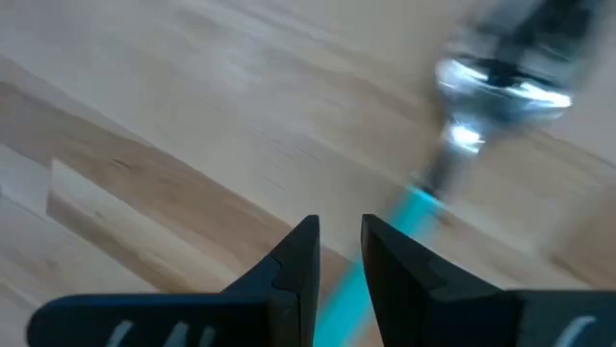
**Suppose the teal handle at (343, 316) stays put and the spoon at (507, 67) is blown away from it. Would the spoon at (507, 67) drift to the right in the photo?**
yes

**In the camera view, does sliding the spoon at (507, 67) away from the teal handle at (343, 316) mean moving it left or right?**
right

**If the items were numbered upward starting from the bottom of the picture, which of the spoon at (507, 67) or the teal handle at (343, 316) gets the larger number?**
the spoon

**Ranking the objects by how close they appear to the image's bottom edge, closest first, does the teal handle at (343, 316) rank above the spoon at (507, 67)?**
yes

